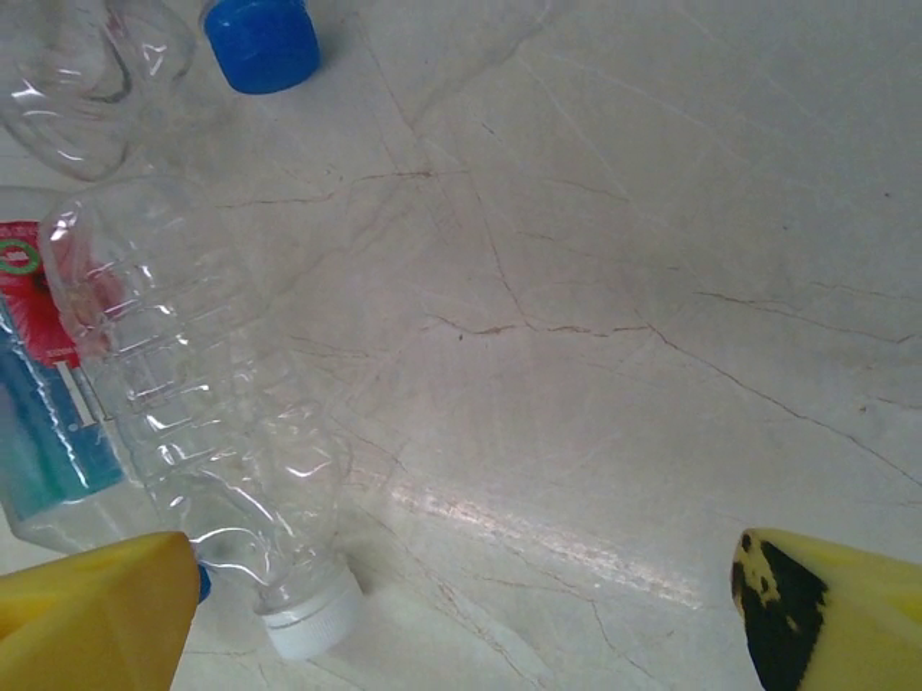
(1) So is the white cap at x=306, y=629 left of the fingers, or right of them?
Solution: left
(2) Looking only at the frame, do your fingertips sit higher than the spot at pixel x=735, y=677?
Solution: yes
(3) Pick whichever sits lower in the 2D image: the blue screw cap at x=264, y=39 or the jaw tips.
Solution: the jaw tips
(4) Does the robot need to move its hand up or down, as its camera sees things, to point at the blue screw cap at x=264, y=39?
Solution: up
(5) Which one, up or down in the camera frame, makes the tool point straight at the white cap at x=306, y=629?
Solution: down
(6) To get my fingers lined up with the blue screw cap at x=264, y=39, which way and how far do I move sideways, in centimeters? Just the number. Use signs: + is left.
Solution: +5.6
